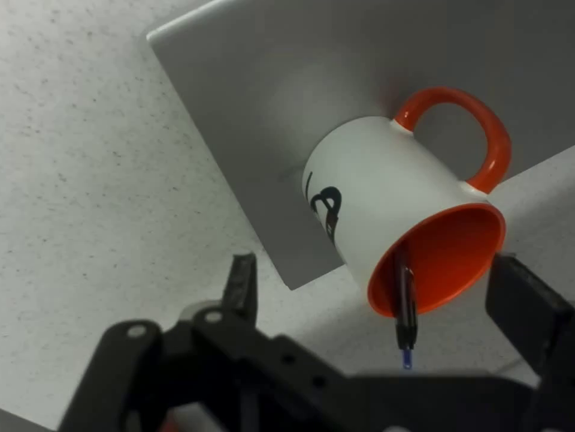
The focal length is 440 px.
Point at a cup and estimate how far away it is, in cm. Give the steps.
Pixel: (389, 198)
Endpoints: (336, 249), (509, 141)
Size in pixels = sqrt((509 - 336)**2 + (249 - 141)**2) = 204 px
Physical size ~ 11.4 cm
Depth = focal length * physical size / size in pixels = 440 * 11.4 / 204 = 24.6 cm
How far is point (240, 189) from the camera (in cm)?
29.3
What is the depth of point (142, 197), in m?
0.285
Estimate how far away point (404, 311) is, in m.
0.246
